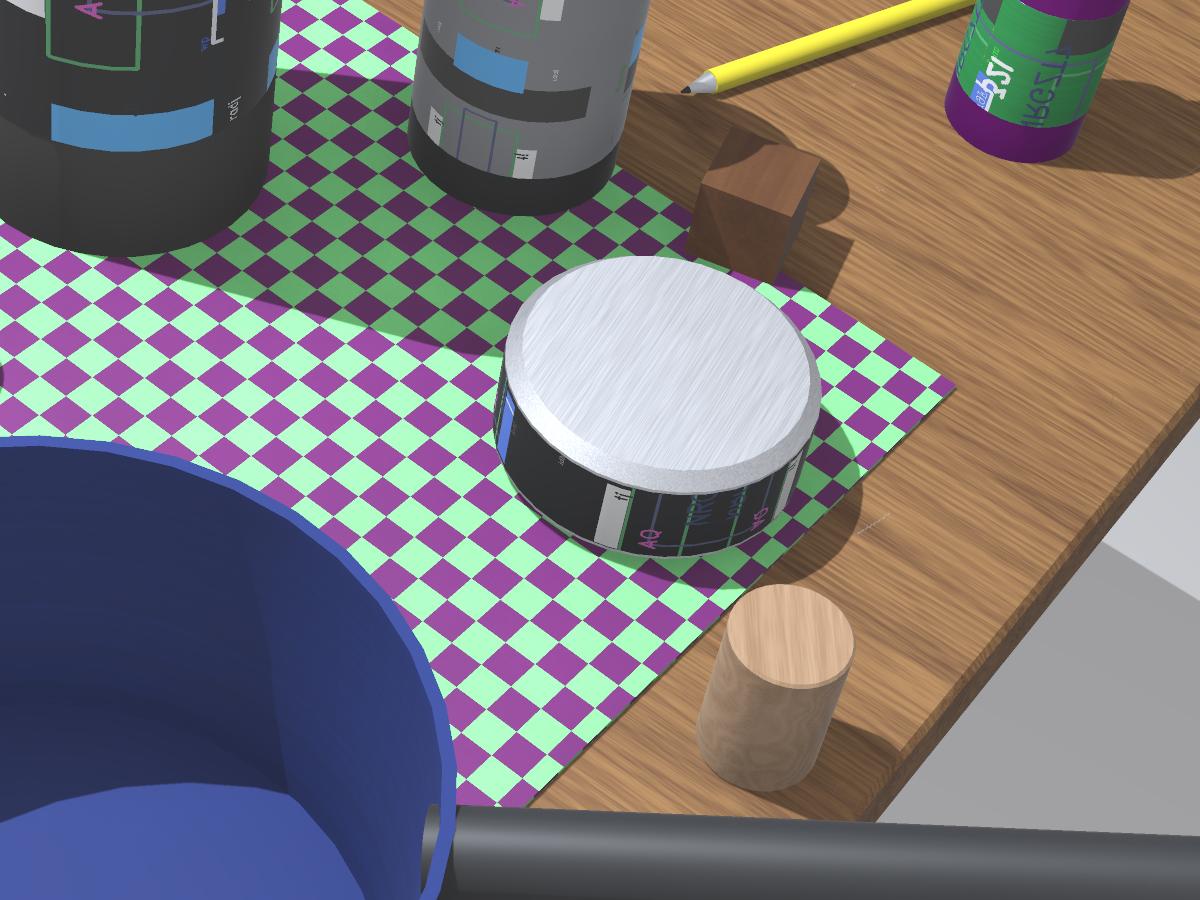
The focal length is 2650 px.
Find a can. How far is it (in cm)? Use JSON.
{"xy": [655, 406], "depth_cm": 68.6}
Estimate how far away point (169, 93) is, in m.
0.700
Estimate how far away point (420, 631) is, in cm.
67.0
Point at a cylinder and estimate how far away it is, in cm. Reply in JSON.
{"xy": [774, 686], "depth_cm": 62.3}
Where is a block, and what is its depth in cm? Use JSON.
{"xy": [751, 205], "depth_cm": 75.5}
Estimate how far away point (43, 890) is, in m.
0.601
